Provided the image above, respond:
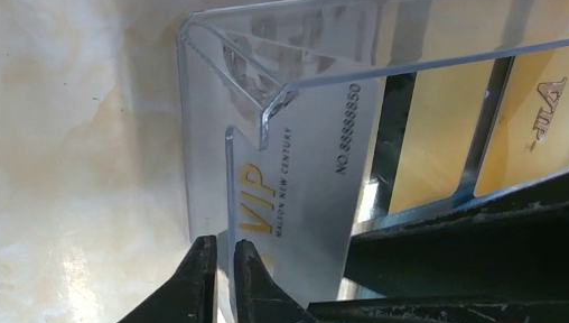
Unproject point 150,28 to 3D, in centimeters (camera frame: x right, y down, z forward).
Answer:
(-3.8, -3.7, 13.5)

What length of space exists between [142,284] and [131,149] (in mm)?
59

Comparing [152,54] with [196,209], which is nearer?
[152,54]

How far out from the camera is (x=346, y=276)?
0.156m

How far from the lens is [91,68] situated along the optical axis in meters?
0.133

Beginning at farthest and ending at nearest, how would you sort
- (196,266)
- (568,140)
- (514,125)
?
(568,140) > (514,125) > (196,266)

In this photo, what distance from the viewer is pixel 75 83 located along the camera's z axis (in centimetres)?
13.2

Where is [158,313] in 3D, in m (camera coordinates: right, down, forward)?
(-0.023, 0.027, 0.084)

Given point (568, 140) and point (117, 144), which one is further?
point (568, 140)

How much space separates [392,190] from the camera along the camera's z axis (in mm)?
197

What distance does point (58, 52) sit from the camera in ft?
0.414

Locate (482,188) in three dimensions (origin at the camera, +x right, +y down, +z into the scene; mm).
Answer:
(85, 12, 222)

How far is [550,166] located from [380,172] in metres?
0.098

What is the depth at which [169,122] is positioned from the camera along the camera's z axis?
0.500 ft

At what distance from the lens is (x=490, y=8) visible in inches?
7.18

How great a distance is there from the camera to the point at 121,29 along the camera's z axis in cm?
13.2

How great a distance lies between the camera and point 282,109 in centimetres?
12.5

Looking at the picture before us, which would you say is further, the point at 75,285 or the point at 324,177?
the point at 75,285

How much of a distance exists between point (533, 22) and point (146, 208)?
0.153 metres

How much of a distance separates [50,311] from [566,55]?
21.7cm

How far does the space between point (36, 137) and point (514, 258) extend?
0.132 m

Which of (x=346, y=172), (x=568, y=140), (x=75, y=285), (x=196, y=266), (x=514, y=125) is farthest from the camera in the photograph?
(x=568, y=140)

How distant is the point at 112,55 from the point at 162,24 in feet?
0.055
